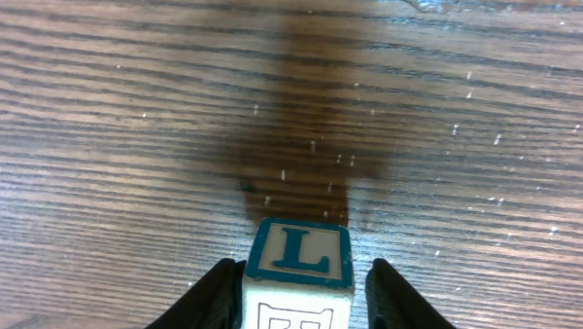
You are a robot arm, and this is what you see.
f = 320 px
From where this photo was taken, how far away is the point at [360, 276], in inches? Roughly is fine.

5

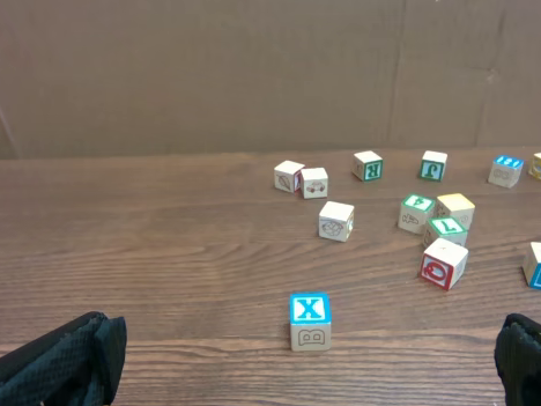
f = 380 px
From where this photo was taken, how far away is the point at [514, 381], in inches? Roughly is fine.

3

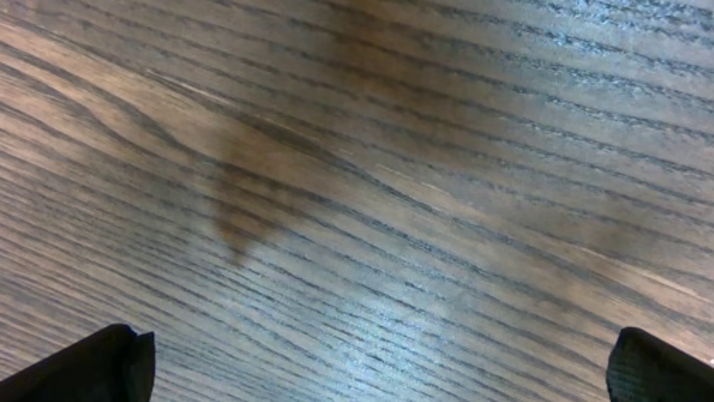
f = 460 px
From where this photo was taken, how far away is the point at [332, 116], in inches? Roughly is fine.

4

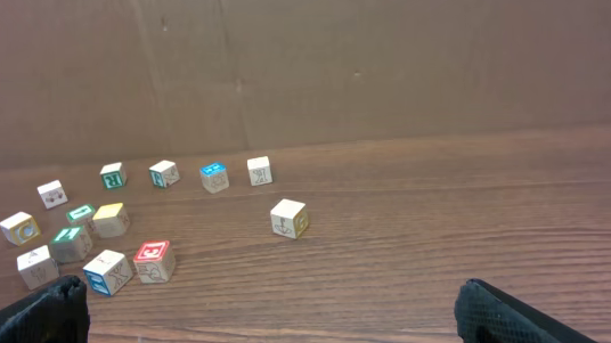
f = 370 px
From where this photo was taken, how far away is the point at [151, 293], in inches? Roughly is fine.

14

